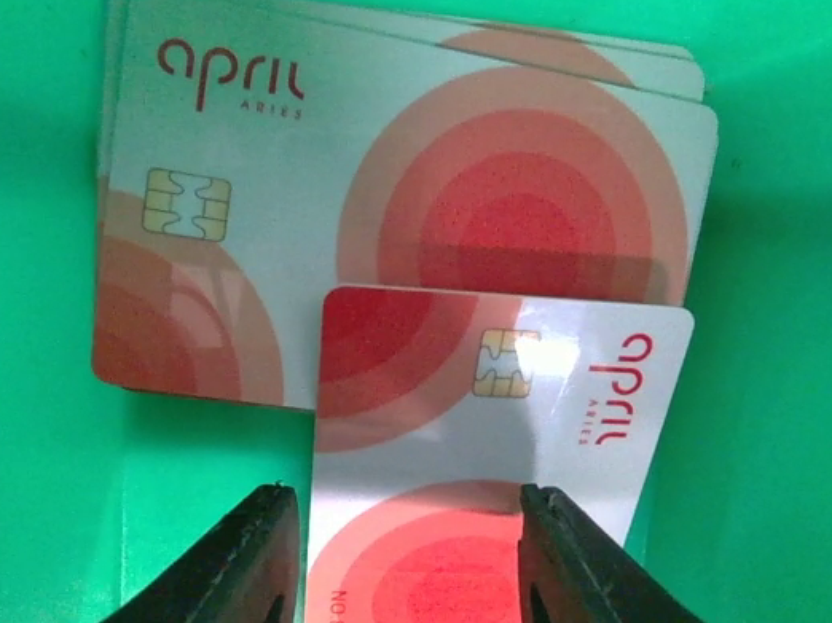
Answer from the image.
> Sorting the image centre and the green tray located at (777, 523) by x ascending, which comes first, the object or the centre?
the centre
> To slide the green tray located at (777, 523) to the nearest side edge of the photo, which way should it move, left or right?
right
